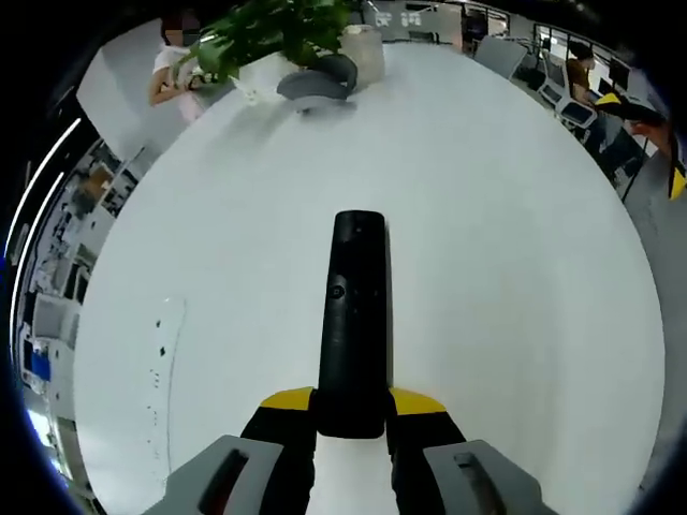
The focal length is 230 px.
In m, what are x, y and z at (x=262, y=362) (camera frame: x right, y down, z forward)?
(-0.069, 0.064, 0.149)

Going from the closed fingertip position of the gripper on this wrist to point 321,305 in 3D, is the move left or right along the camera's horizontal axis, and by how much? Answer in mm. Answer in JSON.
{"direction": "left", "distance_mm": 22}

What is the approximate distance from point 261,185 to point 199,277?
0.127 metres

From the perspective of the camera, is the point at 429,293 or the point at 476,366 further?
the point at 429,293

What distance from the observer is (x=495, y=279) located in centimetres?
14.6

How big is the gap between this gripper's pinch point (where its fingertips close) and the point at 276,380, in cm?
6.1

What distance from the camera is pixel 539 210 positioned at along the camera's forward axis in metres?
0.164

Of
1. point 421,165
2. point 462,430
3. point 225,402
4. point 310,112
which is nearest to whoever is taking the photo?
point 462,430

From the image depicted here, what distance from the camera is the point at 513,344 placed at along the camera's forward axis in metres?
0.124

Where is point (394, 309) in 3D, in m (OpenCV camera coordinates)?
(0.026, 0.023, 0.151)

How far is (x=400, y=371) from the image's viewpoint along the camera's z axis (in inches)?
5.22

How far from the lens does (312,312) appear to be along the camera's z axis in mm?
159

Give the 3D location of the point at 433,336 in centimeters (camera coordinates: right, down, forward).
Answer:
(5.1, 4.0, 13.9)

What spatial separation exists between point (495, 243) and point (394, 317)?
0.104 metres

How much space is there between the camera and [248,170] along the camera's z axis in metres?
0.261

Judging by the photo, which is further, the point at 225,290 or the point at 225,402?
the point at 225,290

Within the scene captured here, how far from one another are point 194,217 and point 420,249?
0.928 ft

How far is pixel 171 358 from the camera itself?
0.161 m

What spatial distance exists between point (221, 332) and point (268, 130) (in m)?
0.333

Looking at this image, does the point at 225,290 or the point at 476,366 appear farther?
the point at 225,290

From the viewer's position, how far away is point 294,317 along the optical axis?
0.160 m

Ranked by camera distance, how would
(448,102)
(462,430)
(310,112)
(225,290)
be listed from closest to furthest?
(462,430) < (225,290) < (448,102) < (310,112)

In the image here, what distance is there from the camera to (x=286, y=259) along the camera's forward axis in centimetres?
18.3

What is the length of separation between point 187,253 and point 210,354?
13.4cm

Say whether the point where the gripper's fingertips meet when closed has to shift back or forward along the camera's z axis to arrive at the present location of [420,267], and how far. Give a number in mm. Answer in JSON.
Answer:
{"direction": "forward", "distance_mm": 36}

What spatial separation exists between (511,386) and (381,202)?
181 millimetres

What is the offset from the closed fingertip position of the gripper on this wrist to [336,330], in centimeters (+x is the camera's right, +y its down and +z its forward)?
(-0.8, -1.9, 0.1)
